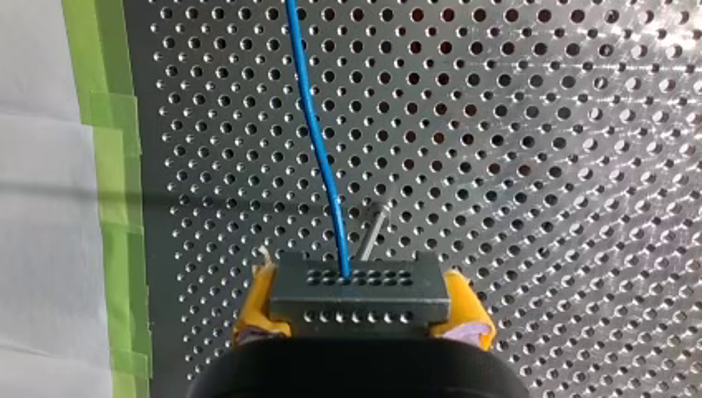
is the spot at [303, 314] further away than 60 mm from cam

yes

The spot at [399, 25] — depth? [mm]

approximately 334 mm

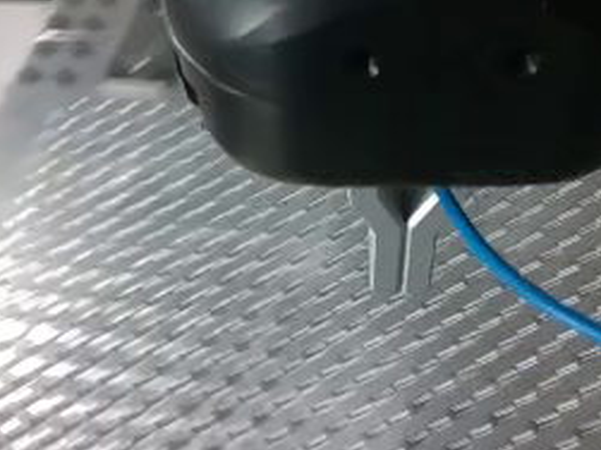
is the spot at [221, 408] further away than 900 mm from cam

no

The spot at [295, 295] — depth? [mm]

approximately 414 mm

